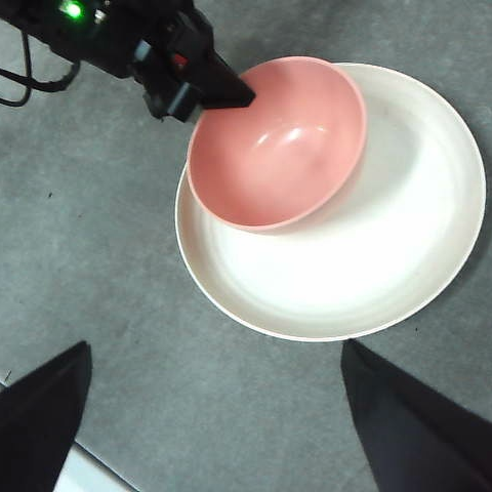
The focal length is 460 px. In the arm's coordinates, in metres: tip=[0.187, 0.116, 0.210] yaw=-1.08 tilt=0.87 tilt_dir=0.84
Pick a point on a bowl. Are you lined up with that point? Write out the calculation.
Bowl: pixel (268, 161)
Spot straight below the gripper: (330, 413)
Offset right in the picture ≈ -0.025 m
Offset up in the picture ≈ 0.172 m
Picture right, in the arm's axes = (cos(yaw), sin(yaw)) = (cos(-1.08), sin(-1.08)) = (0.471, -0.882)
Picture up, in the arm's axes = (-sin(yaw), cos(yaw)) = (0.882, 0.471)
Move = offset right · picture right + offset up · picture up = -0.025 · (0.471, -0.882) + 0.172 · (0.882, 0.471) = (0.140, 0.103) m
Target = tip + move = (0.187, 0.116) + (0.140, 0.103) = (0.327, 0.219) m
Distance to move = √(0.140² + 0.103²) = 0.174 m
Lined up (within 0.02 m)? 0.174 ≥ 0.02, so no
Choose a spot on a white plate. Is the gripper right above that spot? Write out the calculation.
White plate: pixel (350, 271)
Spot straight below the gripper: (330, 413)
Offset right in the picture ≈ 0.022 m
Offset up in the picture ≈ 0.087 m
Picture right, in the arm's axes = (cos(yaw), sin(yaw)) = (cos(-1.08), sin(-1.08)) = (0.471, -0.882)
Picture up, in the arm's axes = (-sin(yaw), cos(yaw)) = (0.882, 0.471)
Move = offset right · picture right + offset up · picture up = 0.022 · (0.471, -0.882) + 0.087 · (0.882, 0.471) = (0.087, 0.022) m
Target = tip + move = (0.187, 0.116) + (0.087, 0.022) = (0.274, 0.138) m
Distance to move = √(0.087² + 0.022²) = 0.090 m
Lined up (within 0.02 m)? 0.090 ≥ 0.02, so no
